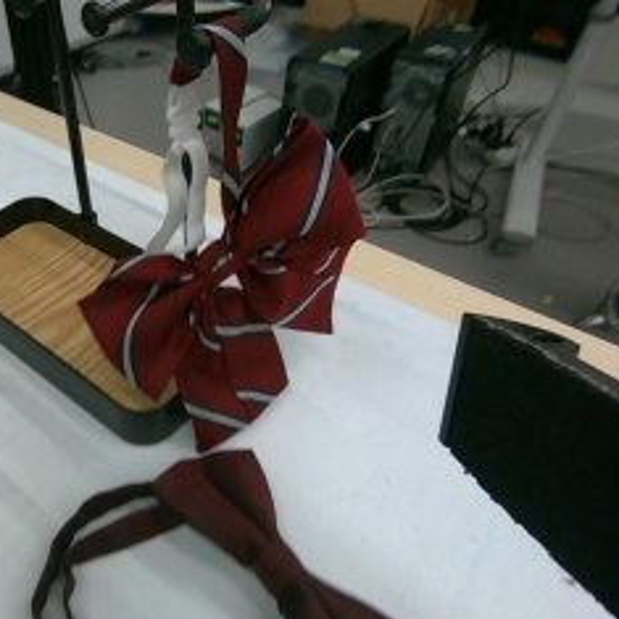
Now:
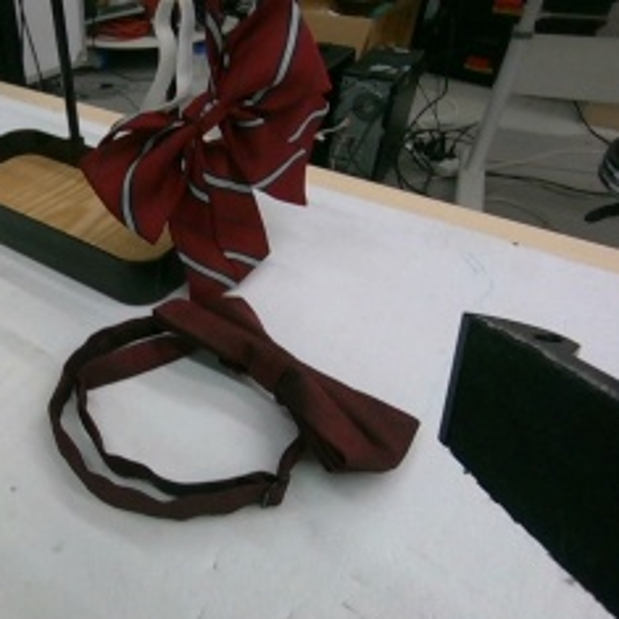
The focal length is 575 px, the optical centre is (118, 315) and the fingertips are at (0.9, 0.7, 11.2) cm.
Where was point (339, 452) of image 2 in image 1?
out of view
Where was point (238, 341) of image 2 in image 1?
[241, 534]
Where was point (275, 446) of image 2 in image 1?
out of view
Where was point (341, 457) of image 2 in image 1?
out of view
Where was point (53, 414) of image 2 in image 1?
[36, 608]
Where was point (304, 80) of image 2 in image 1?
[336, 225]
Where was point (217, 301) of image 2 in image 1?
[224, 462]
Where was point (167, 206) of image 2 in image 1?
[172, 360]
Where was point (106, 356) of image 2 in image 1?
[100, 527]
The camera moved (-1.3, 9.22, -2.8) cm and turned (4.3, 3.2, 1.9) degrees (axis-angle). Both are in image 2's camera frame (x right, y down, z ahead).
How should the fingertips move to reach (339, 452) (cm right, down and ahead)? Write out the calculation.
In image 1: out of view, so can't triangulate
Depth ≈ 20.1 cm
Right of the camera = (x - centre x) · depth / focal length = (339 - 118) · 20.1 / 575 = 7.7 cm
Down from the camera = (y - centre y) · depth / focal length = (452 - 315) · 20.1 / 575 = 4.8 cm
From the fingertips = (right, down, depth) - fingertips = (7.7, 4.8, 20.1) - (0.9, 0.7, 11.2) = (6.8, 4.1, 8.9) cm
If I closed now, would that point be between the fingertips? no
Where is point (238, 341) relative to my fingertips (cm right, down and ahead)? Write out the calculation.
In image 1: (241, 534)
Lens distortion: small
Corrected for the turn = (241, 534) rotated by (-4.3, -3.2, -1.9) degrees = (219, 578)
Disparity in y = 578 - 341 = 237 px
Pixels from centre = 578 - 315 = 263 px
Depth = (focal length · move down - pixels from centre · move ahead) / disparity = (575 · 9.22 - 263 · (-2.8)) / 237 = (5301.5 - (-736.4)) / 237 = 6037.9 / 237 = 25.5 cm
Right of the camera = (x - centre x) · depth / focal length = (238 - 118) · 25.5 / 575 = 5.3 cm
Down from the camera = (y - centre y) · depth / focal length = (341 - 315) · 25.5 / 575 = 1.2 cm
From the fingertips = (right, down, depth) - fingertips = (5.3, 1.2, 25.5) - (0.9, 0.7, 11.2) = (4.4, 0.5, 14.3) cm
If I closed now, would that point be between the fingertips? no
